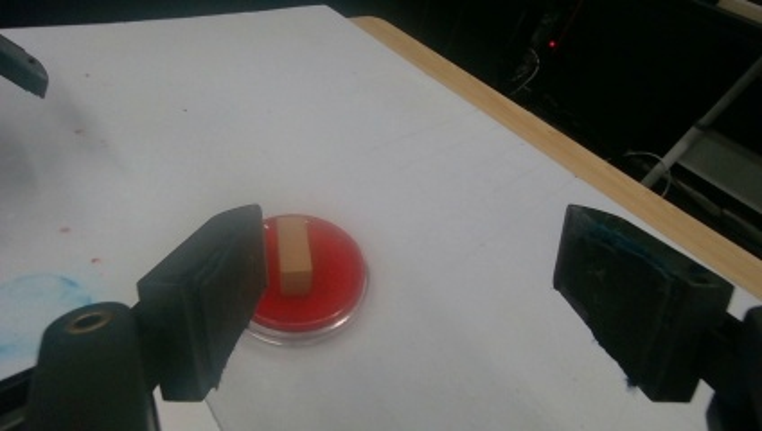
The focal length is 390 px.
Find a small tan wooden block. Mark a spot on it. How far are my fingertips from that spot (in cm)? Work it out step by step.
Where the fingertips would meet: pixel (411, 238), depth ≈ 11.2 cm
Small tan wooden block: pixel (295, 255), depth ≈ 18.9 cm
Ahead = object depth - fingertip depth = 18.9 - 11.2 = 7.7 cm
Right of the fingertips ≈ -5.0 cm
Down from the fingertips ≈ 1.3 cm
Straight-line distance = sqrt(ahead^2 + right^2 + down^2) = sqrt(7.7^2 + (-5.0)^2 + 1.3^2) = 9.3 cm
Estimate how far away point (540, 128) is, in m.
0.453
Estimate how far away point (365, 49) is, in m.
0.458
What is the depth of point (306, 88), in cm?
37.1
